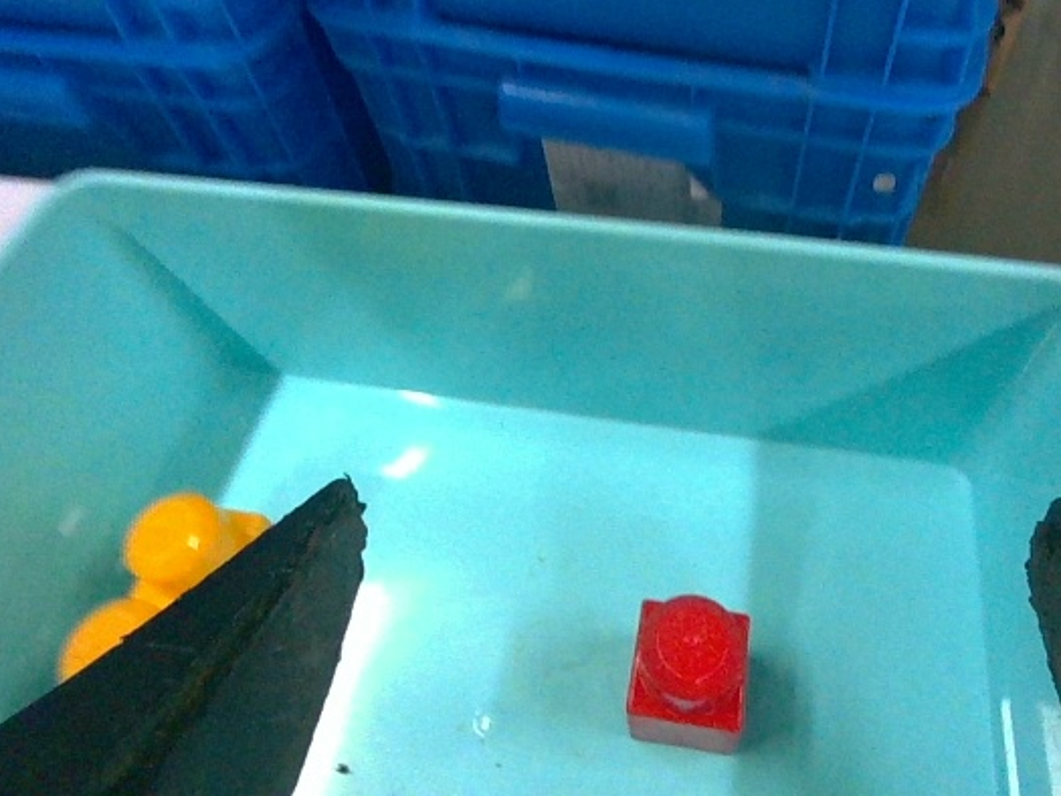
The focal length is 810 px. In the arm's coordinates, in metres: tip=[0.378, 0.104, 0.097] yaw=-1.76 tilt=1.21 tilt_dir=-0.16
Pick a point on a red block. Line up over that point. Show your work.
Red block: pixel (690, 671)
Where the gripper would land: (691, 786)
Gap right in the picture ~ 0.001 m
Gap up in the picture ~ 0.016 m
Picture right, in the arm's axes = (cos(yaw), sin(yaw)) = (cos(-1.76), sin(-1.76)) = (-0.188, -0.982)
Picture up, in the arm's axes = (-sin(yaw), cos(yaw)) = (0.982, -0.188)
Move = gap right * picture right + gap up * picture up = 0.001 * (-0.188, -0.982) + 0.016 * (0.982, -0.188) = (0.016, -0.004) m
Goal = tip + move = (0.378, 0.104) + (0.016, -0.004) = (0.394, 0.100) m
Distance to move = sqrt(0.016**2 + (-0.004)**2) = 0.016 m
Lined up already (within 0.02 m)? 0.016 < 0.02, so yes
